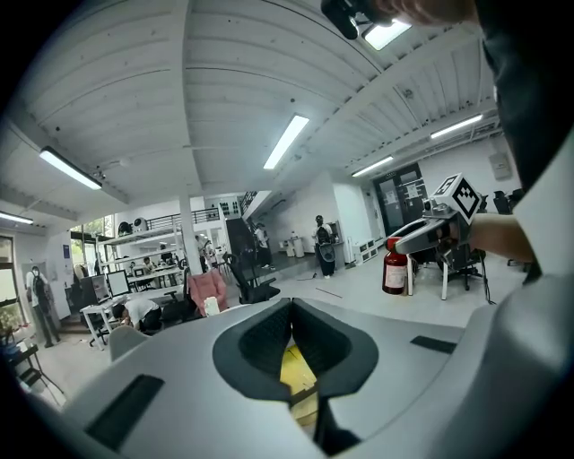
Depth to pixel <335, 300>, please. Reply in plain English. That's 7.0 feet.
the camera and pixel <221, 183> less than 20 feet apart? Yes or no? Yes
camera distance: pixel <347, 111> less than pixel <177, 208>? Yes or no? Yes
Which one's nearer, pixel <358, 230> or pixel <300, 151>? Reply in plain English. Pixel <300, 151>.
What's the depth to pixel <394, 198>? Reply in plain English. It's roughly 14.0 feet from the lens.
